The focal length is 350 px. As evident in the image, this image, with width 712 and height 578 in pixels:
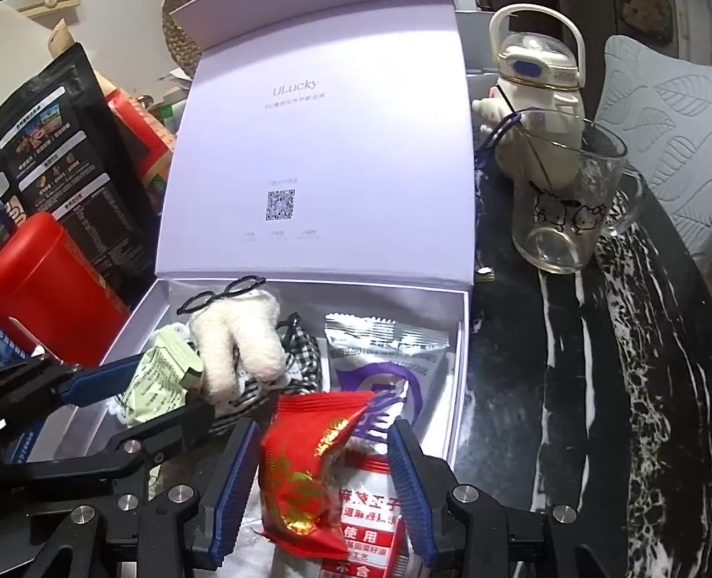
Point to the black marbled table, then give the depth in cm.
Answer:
[610, 346], 18.9 cm

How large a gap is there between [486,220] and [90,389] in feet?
1.070

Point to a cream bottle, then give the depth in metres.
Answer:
(537,84), 0.236 metres

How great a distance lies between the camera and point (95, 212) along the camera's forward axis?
0.807ft

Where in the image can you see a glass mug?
[565, 207]

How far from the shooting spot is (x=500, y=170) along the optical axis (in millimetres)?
345

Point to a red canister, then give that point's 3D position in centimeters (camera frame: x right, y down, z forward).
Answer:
(45, 285), at (-22.6, -1.3, 17.7)

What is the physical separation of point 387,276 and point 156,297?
17.6cm

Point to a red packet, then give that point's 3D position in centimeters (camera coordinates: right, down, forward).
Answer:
[308, 475], at (-1.5, 6.2, 10.2)

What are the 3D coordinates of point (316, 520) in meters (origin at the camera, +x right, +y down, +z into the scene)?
(-0.012, 0.079, 0.099)

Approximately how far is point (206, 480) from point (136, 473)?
0.042 meters

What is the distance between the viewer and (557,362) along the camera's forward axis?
191 millimetres

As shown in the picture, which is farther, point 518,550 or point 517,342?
point 517,342

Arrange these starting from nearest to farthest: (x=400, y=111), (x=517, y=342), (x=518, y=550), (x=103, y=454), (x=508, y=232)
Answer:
(x=518, y=550) → (x=103, y=454) → (x=400, y=111) → (x=517, y=342) → (x=508, y=232)

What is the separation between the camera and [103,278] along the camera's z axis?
273 mm

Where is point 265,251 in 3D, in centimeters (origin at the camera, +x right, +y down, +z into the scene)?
(-5.4, -2.3, 20.2)

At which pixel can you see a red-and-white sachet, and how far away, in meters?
(358,564), 0.107 meters

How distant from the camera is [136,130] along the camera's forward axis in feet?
0.757

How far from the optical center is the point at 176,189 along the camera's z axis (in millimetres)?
233

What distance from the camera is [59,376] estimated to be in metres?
0.118

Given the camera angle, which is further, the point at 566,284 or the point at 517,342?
the point at 566,284

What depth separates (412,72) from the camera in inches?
7.20

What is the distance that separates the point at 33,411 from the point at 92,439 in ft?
0.275
